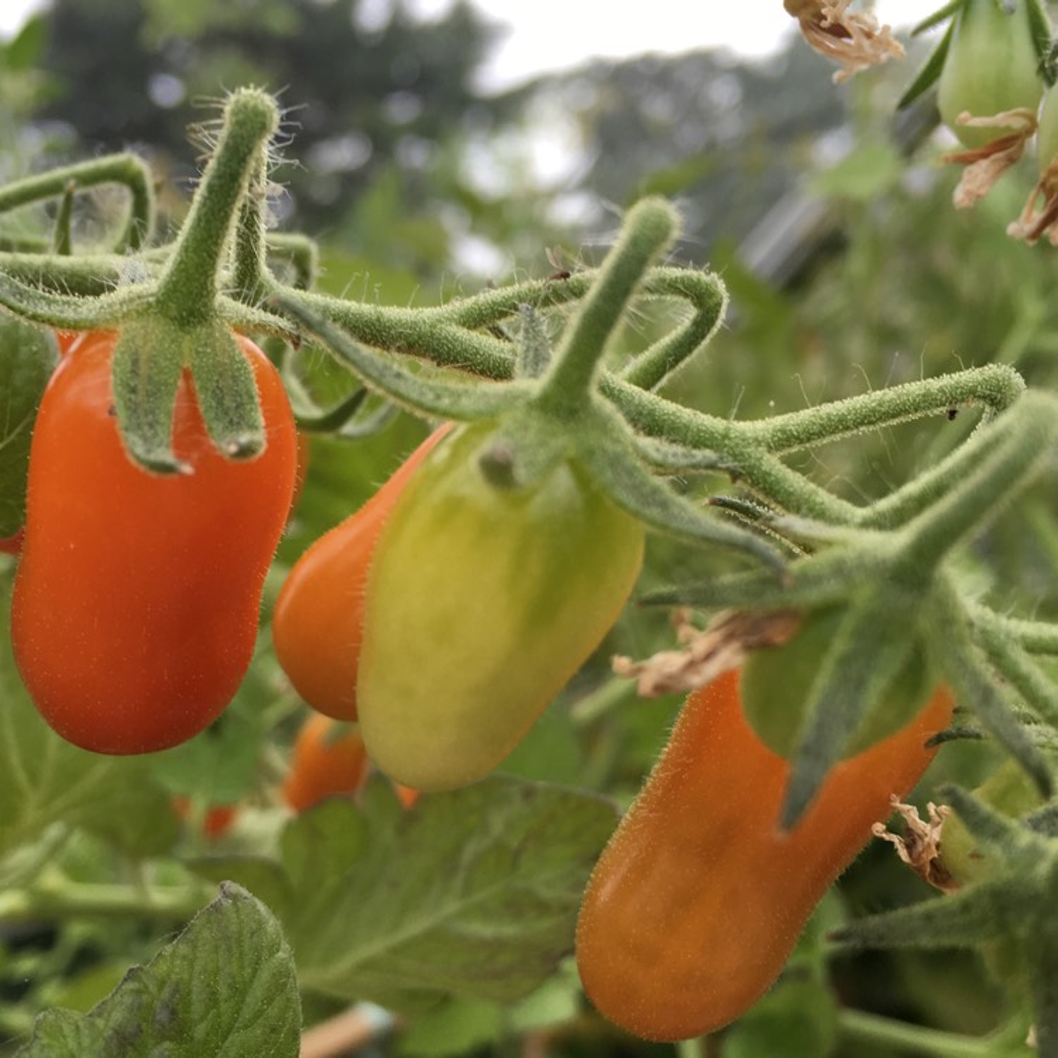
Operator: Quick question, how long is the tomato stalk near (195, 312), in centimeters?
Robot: 4.8
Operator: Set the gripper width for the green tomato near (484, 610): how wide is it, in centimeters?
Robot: 2.7
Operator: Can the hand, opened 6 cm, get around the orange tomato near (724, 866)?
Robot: Yes.
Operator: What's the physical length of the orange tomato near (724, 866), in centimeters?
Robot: 5.8
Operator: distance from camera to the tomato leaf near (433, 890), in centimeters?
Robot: 35.5
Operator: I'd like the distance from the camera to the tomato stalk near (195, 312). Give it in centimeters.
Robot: 25.3
